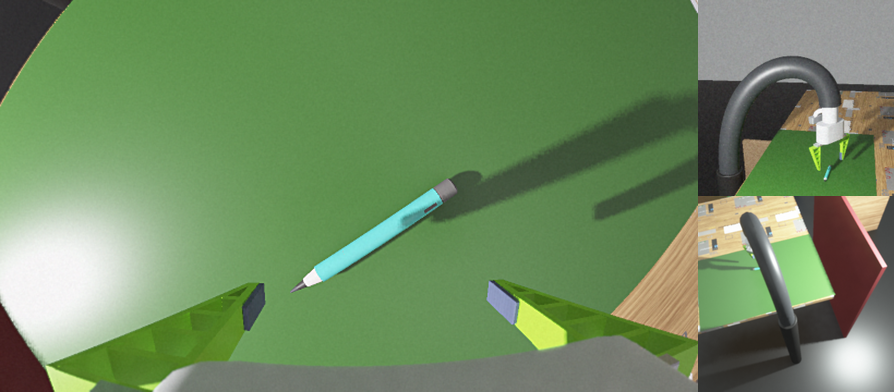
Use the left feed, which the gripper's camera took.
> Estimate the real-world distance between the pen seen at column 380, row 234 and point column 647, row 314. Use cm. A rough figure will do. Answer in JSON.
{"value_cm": 24}
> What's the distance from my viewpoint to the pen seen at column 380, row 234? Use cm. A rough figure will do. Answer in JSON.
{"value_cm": 18}
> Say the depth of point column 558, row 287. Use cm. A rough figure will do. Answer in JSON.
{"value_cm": 19}
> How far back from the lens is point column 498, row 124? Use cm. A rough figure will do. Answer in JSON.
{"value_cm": 18}
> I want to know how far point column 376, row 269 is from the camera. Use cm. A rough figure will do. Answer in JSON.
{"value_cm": 19}
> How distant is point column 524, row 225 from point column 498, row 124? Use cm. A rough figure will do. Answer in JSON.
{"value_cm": 6}
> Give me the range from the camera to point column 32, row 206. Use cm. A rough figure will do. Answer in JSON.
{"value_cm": 19}
